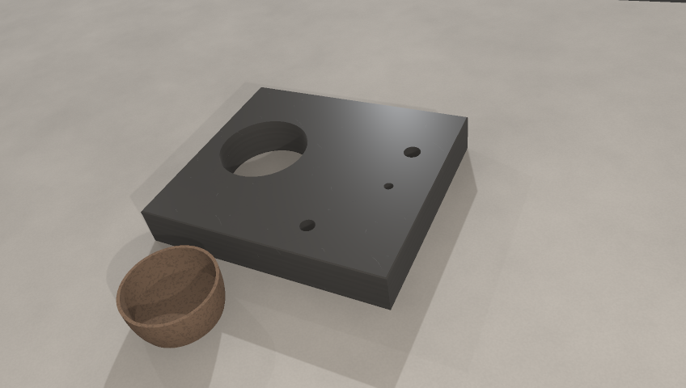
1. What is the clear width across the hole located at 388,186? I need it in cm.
0.4 cm
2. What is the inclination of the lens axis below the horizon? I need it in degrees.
42 deg
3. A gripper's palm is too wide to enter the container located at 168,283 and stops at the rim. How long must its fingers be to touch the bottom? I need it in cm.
1.3 cm
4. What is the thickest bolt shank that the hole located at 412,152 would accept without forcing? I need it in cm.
0.8 cm
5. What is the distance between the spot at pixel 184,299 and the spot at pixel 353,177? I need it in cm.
8.6 cm
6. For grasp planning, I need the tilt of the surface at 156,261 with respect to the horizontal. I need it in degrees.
88 deg
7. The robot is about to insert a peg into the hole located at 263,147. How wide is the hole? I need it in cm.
4.3 cm
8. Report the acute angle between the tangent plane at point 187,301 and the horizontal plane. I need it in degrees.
0 deg
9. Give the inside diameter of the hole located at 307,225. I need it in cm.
0.7 cm
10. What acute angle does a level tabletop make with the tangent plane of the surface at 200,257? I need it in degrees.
88 deg
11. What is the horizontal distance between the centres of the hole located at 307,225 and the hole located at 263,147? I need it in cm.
6.0 cm
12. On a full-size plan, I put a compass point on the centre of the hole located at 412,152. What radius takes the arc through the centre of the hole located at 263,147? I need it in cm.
7.1 cm
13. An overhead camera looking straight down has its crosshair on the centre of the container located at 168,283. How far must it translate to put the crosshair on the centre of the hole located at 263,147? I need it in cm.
8.3 cm
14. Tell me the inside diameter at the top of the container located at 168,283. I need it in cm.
3.7 cm
